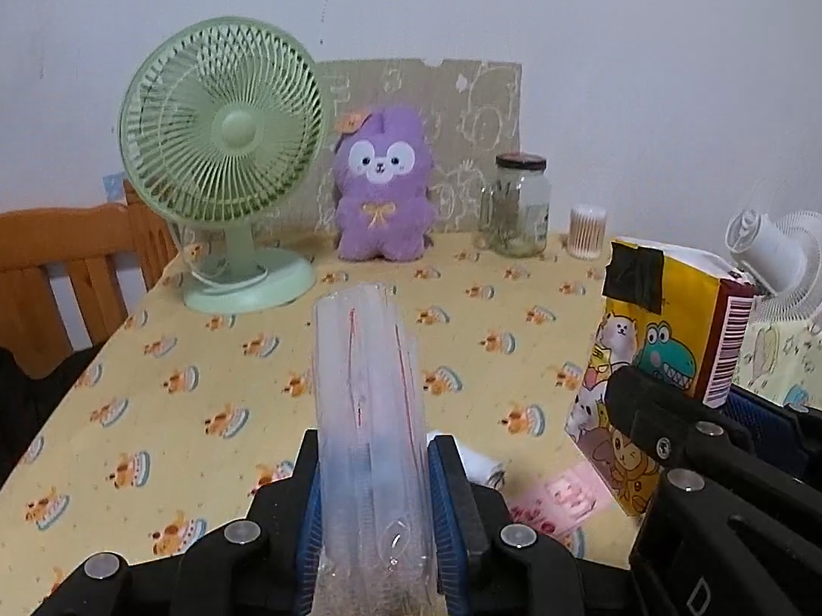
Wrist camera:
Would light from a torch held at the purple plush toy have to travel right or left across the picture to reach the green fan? left
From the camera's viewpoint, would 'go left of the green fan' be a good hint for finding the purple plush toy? no
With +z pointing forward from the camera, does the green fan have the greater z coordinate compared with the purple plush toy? no
